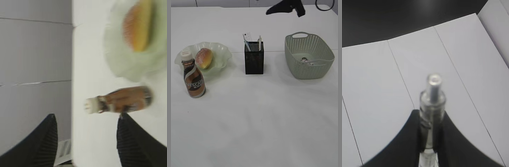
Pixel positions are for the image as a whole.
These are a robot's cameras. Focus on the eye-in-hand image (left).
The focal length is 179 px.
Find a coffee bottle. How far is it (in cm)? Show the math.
Position in the image: (123, 102)
Edge pixels: (84, 106), (152, 96)
Apparent size = √((152 − 84)² + (106 − 96)²) = 69 px
Physical size ≈ 16.2 cm
Distance from the camera = focal length × physical size ÷ apparent size = 179 × 16.2 ÷ 69 = 42.0 cm
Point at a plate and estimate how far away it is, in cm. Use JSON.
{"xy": [141, 55], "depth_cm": 43.5}
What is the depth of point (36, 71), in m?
1.22
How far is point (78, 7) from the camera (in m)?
0.68
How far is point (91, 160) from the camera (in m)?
0.64
